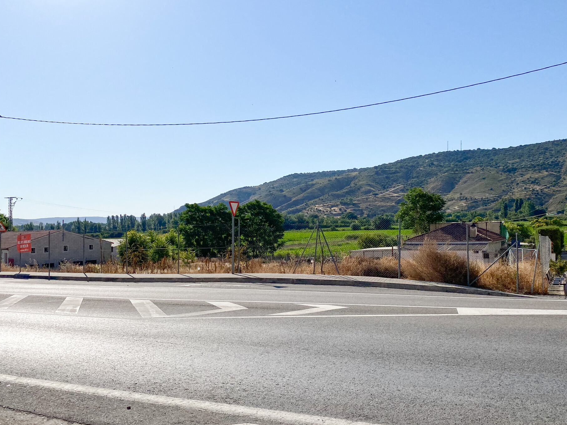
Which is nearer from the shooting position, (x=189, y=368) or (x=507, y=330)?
(x=189, y=368)

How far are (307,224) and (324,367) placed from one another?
18.9m

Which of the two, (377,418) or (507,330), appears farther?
(507,330)

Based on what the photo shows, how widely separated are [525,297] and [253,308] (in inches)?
300

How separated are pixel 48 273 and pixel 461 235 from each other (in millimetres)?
30916

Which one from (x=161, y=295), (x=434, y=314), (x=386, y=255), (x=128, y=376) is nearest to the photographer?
(x=128, y=376)

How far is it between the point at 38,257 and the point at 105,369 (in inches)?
2583

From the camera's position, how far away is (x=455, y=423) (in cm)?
407

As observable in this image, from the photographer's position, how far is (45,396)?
488cm

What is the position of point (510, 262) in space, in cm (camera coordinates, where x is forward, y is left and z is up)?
(1874, -890, -198)

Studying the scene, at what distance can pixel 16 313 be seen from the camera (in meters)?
10.0

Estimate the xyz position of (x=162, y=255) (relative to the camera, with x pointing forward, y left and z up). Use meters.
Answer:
(51.28, 12.94, -4.61)

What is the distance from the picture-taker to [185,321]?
8.67 metres

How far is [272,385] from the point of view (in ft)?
16.6

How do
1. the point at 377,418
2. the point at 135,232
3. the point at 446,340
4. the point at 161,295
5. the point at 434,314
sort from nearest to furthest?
the point at 377,418 → the point at 446,340 → the point at 434,314 → the point at 161,295 → the point at 135,232

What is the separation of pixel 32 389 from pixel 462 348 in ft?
17.1

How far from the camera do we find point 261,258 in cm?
2224

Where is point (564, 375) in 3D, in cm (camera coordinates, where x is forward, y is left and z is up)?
(522, -307, -178)

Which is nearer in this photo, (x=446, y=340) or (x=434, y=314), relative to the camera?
(x=446, y=340)

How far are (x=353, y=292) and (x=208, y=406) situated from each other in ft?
30.2

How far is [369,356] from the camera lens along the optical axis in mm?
6090

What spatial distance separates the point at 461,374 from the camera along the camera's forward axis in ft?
17.4

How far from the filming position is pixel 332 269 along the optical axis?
18.6 meters
